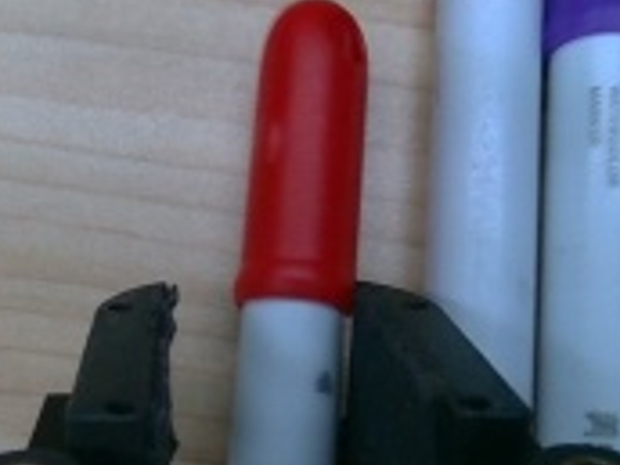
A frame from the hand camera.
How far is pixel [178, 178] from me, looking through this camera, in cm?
12.4
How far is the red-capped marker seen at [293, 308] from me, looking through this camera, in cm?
8.9
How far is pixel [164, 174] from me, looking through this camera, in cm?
12.4
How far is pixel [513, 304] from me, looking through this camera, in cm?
10.9
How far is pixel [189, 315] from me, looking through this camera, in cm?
11.8
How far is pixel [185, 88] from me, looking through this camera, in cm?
12.9
